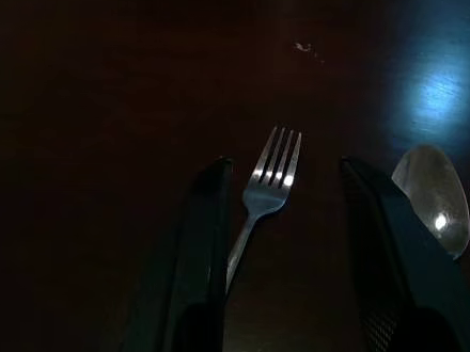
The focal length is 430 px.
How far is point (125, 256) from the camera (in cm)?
22.0
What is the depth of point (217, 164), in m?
0.098
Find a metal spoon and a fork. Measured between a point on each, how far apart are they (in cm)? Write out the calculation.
Metal spoon: pixel (425, 174), depth ≈ 24.3 cm
Fork: pixel (266, 192), depth ≈ 25.1 cm
Gap across the image ≈ 9.0 cm
Depth gap = 25.1 - 24.3 = 0.8 cm
Distance = √(gap across the image² + depth gap²) = √(9.0² + 0.8²) = 9.0 cm
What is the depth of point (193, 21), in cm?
42.8
